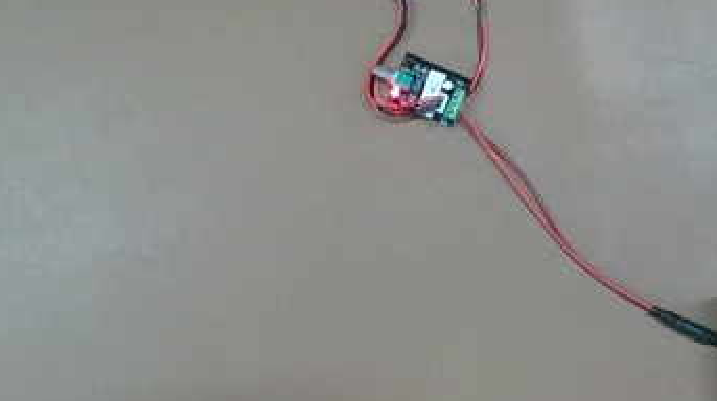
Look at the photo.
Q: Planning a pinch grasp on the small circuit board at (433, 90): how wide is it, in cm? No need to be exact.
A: 3 centimetres
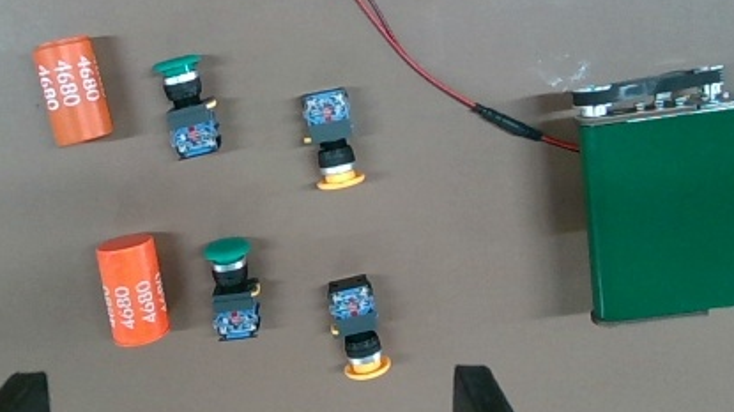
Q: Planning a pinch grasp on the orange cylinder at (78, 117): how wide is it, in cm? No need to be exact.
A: 4 centimetres
